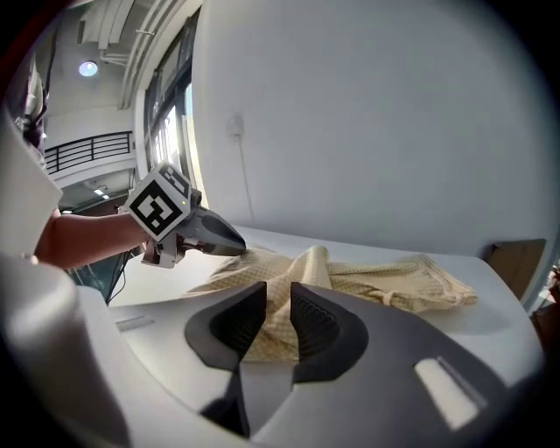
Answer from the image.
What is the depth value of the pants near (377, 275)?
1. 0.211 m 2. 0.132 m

1

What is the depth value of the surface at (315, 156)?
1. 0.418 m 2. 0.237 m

1

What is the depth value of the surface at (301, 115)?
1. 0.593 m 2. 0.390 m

2

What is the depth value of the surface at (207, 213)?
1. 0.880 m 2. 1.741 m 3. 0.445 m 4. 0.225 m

4

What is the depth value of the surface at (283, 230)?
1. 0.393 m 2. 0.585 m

2

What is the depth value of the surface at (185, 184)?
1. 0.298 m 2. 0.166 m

2

